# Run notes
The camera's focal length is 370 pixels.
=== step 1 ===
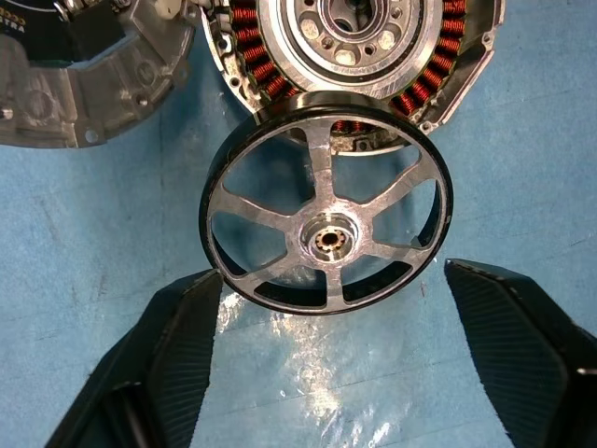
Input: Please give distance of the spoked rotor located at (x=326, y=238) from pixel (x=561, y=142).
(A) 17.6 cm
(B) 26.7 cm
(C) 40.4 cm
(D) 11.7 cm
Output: D
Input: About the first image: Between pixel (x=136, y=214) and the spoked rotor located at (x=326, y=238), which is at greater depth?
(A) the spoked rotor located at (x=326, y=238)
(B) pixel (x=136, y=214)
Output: B
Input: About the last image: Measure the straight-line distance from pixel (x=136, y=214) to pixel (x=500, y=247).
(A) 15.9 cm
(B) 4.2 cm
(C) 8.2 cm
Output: A
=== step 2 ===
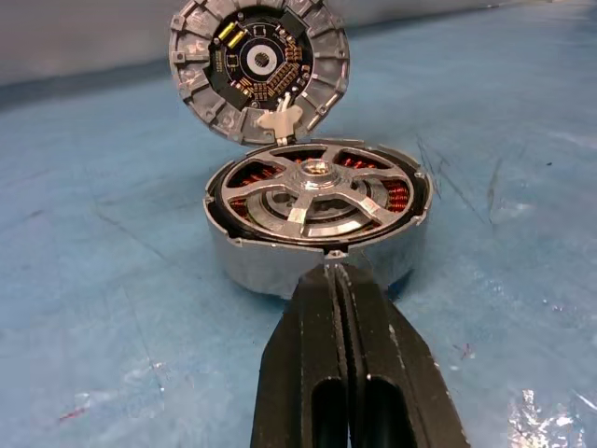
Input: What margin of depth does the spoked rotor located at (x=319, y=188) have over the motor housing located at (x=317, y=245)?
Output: 2.3 cm
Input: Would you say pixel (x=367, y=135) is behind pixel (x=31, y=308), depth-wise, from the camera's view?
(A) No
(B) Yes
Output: B
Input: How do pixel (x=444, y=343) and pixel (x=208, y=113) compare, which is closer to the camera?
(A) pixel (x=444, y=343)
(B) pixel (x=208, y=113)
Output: A
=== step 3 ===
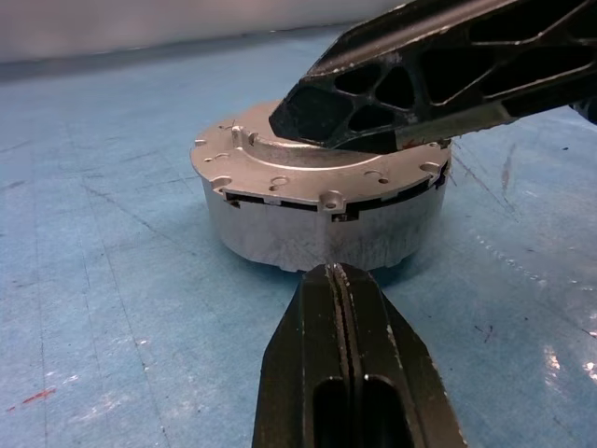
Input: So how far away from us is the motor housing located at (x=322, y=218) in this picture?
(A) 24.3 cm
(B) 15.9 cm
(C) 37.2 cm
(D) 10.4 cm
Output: D
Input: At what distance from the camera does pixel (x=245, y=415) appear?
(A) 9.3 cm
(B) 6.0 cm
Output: A
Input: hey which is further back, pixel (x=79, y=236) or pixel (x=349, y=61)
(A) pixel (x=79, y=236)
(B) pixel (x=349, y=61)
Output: A
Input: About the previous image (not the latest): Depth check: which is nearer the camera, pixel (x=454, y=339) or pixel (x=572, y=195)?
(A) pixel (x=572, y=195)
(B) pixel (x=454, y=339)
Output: B
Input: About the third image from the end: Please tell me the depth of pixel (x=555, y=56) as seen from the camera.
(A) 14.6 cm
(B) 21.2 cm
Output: A
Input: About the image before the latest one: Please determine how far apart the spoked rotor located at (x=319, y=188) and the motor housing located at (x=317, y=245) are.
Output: 3.1 cm
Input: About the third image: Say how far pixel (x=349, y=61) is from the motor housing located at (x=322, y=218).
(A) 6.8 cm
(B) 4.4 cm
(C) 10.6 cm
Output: B
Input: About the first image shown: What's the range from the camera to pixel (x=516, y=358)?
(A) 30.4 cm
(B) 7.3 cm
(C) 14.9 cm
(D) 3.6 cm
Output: B
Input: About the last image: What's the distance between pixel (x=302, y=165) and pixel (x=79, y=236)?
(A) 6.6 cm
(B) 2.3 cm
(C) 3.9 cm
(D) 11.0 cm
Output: D
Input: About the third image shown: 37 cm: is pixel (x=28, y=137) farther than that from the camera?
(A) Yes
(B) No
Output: B
